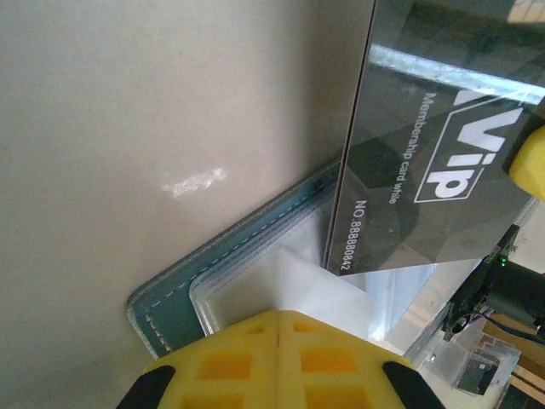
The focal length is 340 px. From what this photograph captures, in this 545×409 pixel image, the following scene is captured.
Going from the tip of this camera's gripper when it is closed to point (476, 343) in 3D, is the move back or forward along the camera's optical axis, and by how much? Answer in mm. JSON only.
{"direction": "forward", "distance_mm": 598}

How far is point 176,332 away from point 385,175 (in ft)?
0.19

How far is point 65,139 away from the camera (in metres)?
0.05

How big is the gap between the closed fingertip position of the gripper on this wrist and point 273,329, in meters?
0.01

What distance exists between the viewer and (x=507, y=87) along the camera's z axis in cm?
6.3

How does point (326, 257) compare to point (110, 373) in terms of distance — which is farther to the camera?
point (326, 257)

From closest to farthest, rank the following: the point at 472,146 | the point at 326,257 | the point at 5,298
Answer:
1. the point at 5,298
2. the point at 472,146
3. the point at 326,257

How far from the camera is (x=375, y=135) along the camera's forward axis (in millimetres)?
67

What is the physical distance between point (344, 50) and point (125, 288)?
0.242 ft

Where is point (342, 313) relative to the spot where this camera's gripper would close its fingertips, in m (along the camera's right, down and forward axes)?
(0.023, 0.003, 0.023)

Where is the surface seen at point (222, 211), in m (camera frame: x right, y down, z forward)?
(-0.011, 0.002, 0.074)

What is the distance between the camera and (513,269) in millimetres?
377

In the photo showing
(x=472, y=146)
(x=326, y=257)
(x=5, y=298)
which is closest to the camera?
(x=5, y=298)

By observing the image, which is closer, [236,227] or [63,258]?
[63,258]

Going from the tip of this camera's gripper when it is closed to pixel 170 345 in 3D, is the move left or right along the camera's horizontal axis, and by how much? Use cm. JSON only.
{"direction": "left", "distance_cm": 2.4}

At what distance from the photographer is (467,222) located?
87 millimetres

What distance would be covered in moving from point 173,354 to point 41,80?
54mm

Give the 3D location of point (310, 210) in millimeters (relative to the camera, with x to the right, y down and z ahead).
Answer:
(10, 2, 93)

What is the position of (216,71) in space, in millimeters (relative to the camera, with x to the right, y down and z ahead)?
(-10, -24, 61)

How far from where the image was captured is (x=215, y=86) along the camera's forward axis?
6.2 cm

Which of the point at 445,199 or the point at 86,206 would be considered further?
the point at 445,199

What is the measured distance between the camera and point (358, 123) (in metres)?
0.07

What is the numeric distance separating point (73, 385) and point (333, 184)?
0.08m

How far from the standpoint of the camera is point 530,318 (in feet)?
1.18

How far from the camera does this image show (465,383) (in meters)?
0.69

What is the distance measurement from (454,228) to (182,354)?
0.07 m

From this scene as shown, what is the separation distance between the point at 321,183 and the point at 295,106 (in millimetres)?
26
